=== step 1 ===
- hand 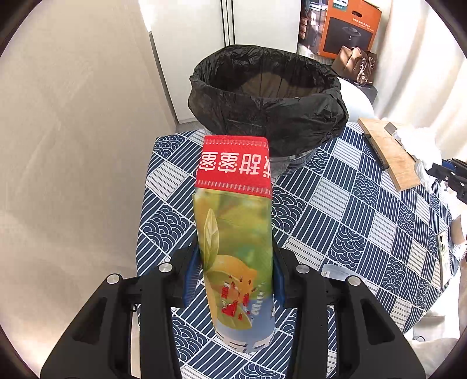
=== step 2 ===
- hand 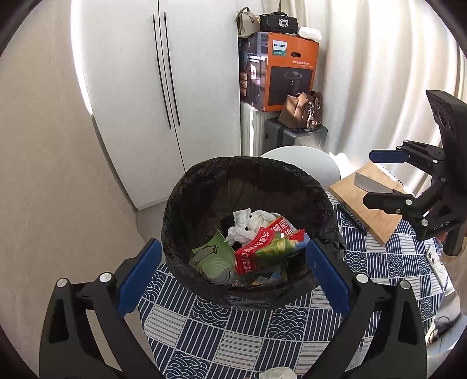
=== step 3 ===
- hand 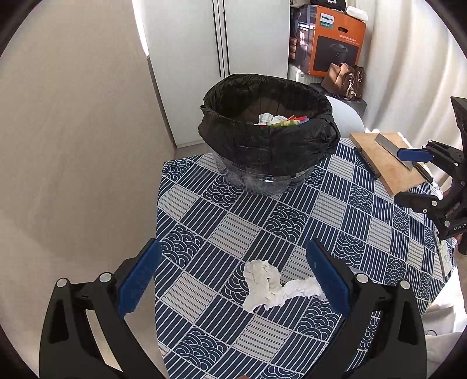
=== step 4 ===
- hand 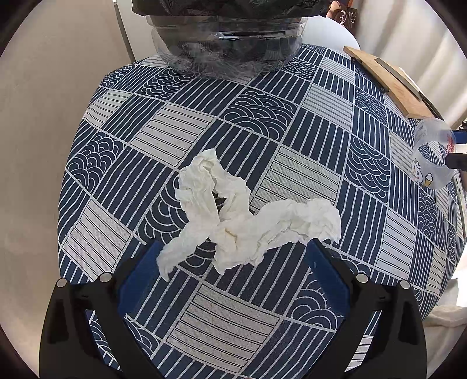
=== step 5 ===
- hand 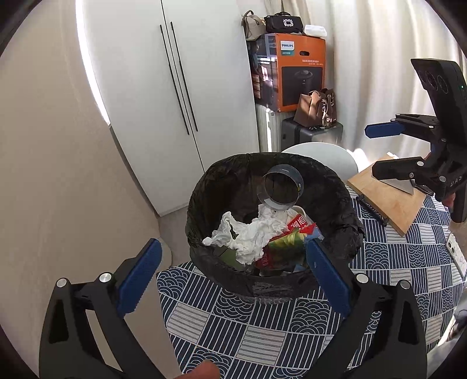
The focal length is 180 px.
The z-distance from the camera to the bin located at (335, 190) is 25.0 centimeters.
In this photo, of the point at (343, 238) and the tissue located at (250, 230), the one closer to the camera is the point at (343, 238).
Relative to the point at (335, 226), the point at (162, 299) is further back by 11.0 centimeters.
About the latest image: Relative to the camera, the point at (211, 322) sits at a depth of 27.2 centimeters.
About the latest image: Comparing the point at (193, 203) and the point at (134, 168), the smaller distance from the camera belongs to the point at (193, 203).
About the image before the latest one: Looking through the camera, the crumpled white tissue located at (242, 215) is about 11.7 centimeters away.
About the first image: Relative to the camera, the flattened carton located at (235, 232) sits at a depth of 8.4 centimeters.
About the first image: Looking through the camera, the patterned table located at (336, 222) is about 29.4 centimeters away.
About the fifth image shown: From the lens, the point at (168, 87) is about 92.1 centimeters away.
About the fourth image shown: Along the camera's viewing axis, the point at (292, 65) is 24.2 centimeters out.
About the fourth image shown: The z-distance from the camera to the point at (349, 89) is 22.6 centimeters.
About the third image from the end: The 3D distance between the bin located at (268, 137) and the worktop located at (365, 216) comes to 31.1 centimeters.
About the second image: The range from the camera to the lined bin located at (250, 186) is 36.3 centimeters.
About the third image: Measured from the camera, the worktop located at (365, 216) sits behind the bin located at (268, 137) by 10.7 centimeters.
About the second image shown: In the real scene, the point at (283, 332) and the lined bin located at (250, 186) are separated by 30.1 centimeters, point to point.
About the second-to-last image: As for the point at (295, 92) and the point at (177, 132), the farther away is the point at (295, 92).
